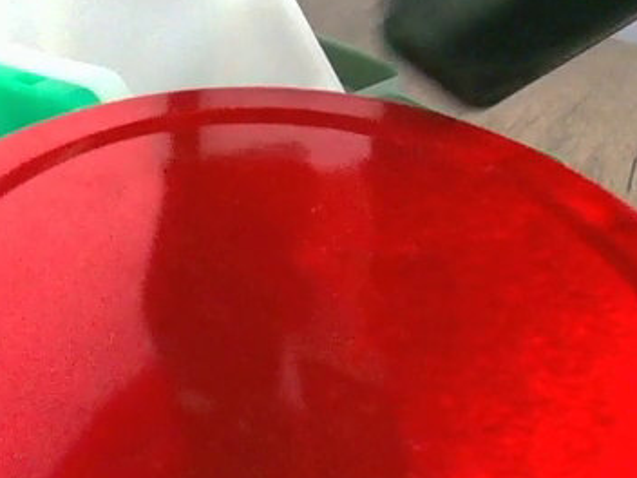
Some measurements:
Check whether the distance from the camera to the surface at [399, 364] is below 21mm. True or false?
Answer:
false
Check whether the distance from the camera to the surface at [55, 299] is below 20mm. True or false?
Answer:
false
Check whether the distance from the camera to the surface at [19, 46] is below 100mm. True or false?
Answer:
false
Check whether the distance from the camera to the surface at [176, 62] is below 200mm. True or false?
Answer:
false
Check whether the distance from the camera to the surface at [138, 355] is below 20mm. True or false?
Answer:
false
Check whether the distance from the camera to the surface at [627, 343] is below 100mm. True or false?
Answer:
true
